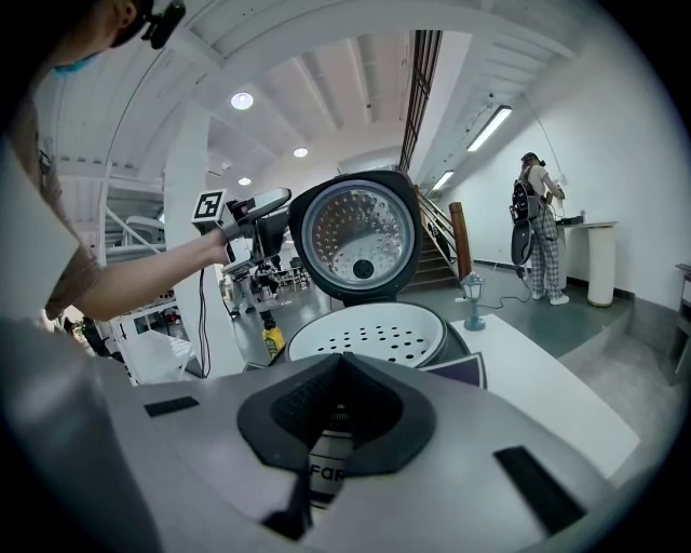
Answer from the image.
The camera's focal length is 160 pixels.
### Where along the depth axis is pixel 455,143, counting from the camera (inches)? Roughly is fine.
It's about 86 inches away.

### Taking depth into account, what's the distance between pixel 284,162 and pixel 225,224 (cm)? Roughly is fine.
844 centimetres or so.

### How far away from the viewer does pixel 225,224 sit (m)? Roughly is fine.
Maybe 0.22 metres.

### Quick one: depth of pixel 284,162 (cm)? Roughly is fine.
Approximately 641 centimetres.

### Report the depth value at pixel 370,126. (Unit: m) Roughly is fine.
5.40 metres, roughly.

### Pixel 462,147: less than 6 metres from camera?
Yes.

